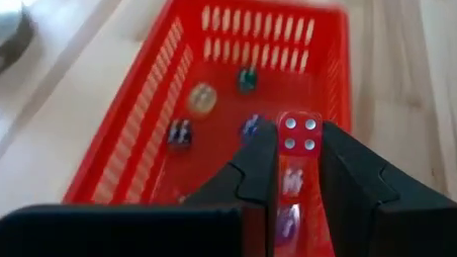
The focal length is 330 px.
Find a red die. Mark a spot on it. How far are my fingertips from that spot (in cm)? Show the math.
Where the fingertips would meet: at (297, 143), depth ≈ 11.0 cm
Red die: at (299, 124), depth ≈ 9.6 cm
Ahead = object depth − fingertip depth = 9.6 − 11.0 = -1.4 cm
Right of the fingertips ≈ -0.1 cm
Down from the fingertips ≈ -0.8 cm
Straight-line distance = √(ahead² + right² + down²) = √((-1.4)² + (-0.1)² + (-0.8)²) = 1.6 cm
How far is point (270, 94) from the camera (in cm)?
23.2
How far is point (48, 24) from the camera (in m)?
0.27
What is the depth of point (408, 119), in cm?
22.6
